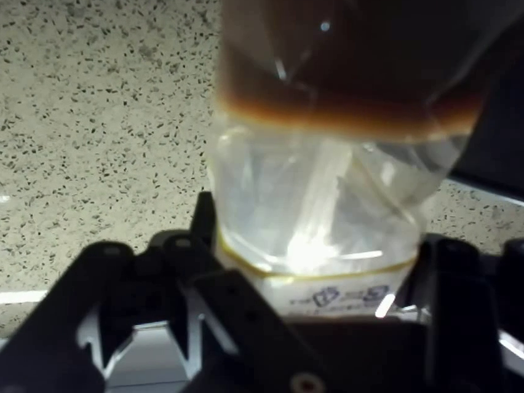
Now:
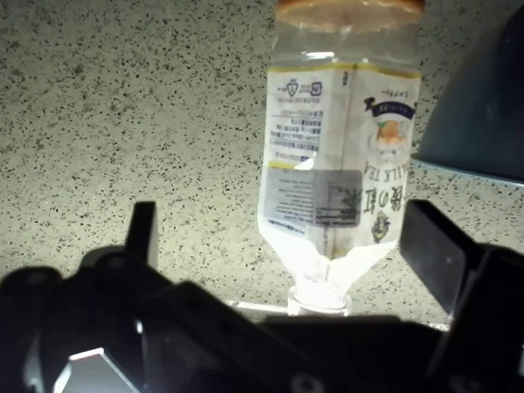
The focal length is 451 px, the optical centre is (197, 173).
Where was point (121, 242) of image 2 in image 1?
out of view
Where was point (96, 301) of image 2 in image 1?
on the gripper
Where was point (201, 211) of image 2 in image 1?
[72, 208]
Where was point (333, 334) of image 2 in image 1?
on the gripper
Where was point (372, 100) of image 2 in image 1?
moved
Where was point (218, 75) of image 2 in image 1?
[69, 15]
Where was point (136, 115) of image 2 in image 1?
out of view
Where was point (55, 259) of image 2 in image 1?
out of view
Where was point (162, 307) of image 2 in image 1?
on the gripper
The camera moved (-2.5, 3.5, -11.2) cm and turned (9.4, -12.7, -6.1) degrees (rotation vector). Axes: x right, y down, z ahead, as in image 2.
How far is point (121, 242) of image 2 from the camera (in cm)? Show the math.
Same point in image 1: out of view, so can't triangulate
Depth ≈ 44.7 cm
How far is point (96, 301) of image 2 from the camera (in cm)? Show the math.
Same point in image 1: it moves with the camera, so can't triangulate
Depth ≈ 11.1 cm
